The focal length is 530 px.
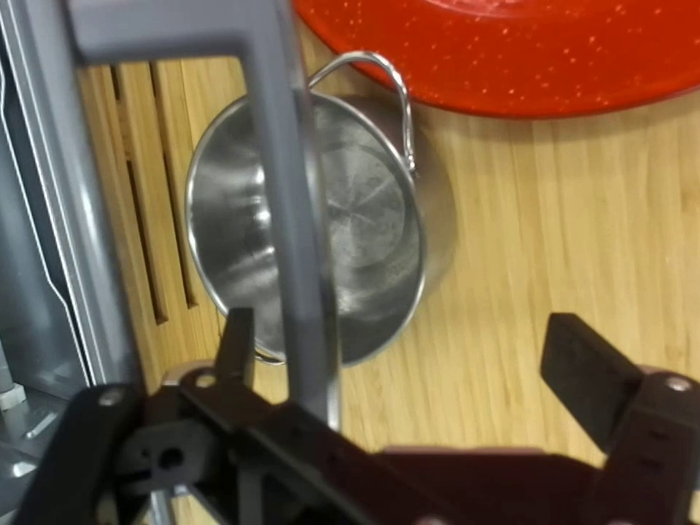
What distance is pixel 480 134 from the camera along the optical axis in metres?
0.210

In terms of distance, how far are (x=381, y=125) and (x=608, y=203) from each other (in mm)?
84

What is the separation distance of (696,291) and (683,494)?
5.18 inches

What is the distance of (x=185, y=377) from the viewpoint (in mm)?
114

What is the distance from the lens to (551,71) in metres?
0.176

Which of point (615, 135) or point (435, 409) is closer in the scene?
point (615, 135)

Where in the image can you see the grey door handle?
[300, 240]

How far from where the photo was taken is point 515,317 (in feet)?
0.734

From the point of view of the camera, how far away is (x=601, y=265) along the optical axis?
0.665ft

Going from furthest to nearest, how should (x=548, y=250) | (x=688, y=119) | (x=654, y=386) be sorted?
(x=548, y=250), (x=688, y=119), (x=654, y=386)

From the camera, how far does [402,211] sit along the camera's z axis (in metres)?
0.236

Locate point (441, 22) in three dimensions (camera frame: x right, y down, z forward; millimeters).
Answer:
(32, -85, 193)

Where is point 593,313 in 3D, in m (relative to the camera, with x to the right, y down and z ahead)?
(0.090, 0.019, 0.209)

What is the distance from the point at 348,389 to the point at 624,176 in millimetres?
162

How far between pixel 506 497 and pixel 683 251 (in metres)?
0.140

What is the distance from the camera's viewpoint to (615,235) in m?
0.198

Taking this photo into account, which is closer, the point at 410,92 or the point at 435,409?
the point at 410,92

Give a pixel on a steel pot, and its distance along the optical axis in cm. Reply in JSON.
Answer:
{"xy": [362, 240], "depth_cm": 24.9}

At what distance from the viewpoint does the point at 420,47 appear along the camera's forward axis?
19.5 cm
